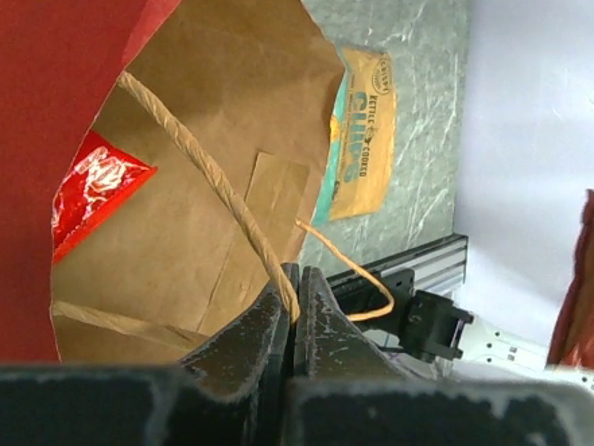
I'd like the distance from the camera to the surface at (453,158).
approximately 89.1 centimeters

What depth does the camera see the surface at (574,128) at?
approximately 80.6 centimeters

distance from the surface at (427,46) to the surface at (319,217)?
approximately 33.8 centimeters

